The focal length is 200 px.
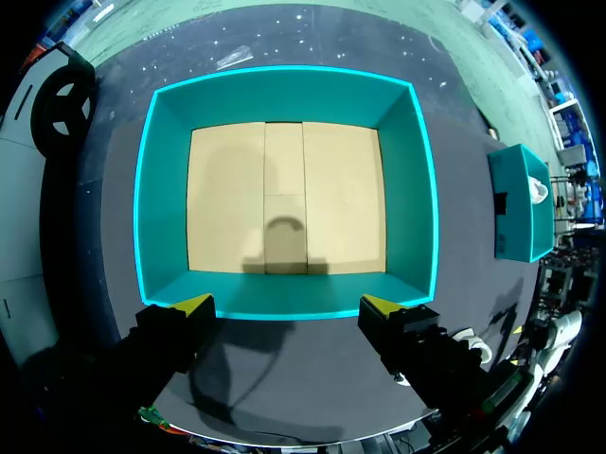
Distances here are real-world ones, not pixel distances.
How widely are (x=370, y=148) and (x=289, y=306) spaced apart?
0.29m

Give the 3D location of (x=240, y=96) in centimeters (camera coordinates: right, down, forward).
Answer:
(-8.0, -18.9, 24.0)

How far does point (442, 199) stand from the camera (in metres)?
0.34

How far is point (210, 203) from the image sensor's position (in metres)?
0.32

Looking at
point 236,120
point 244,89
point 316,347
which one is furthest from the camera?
point 316,347

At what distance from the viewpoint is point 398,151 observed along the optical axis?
0.27 metres

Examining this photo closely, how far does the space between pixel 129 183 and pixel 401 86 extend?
21.05 inches

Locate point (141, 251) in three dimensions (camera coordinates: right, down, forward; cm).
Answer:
(-19.0, 3.2, 19.5)

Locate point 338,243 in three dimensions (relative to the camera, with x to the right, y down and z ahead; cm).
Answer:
(7.2, 3.0, 32.7)

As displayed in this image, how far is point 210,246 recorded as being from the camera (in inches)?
12.68

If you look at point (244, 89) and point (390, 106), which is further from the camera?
point (390, 106)

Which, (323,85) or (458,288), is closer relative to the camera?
(323,85)

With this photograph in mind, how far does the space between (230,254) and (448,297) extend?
0.48 metres

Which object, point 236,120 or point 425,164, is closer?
point 425,164

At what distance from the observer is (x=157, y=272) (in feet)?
0.74

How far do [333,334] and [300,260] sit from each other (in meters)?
0.16

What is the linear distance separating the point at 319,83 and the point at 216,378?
59.0cm

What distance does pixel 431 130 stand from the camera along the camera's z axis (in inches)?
13.35

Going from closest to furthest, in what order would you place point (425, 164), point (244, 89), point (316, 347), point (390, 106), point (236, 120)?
point (425, 164)
point (244, 89)
point (390, 106)
point (236, 120)
point (316, 347)

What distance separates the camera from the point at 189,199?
0.32 m

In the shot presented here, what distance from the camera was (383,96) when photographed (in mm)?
229

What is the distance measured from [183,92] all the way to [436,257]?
1.322ft

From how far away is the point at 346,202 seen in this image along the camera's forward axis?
0.33m
